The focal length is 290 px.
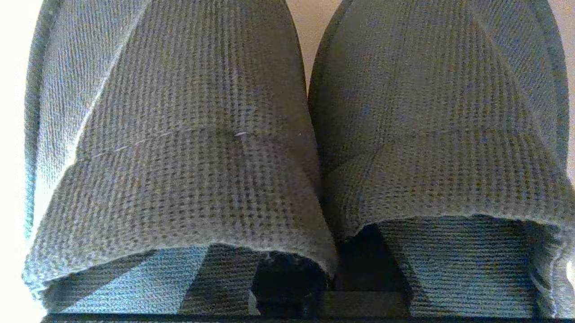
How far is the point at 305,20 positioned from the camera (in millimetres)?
168

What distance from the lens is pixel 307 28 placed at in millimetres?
167

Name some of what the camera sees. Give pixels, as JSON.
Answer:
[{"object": "slippers", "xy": [296, 148]}]

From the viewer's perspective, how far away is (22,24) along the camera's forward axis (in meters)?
0.159
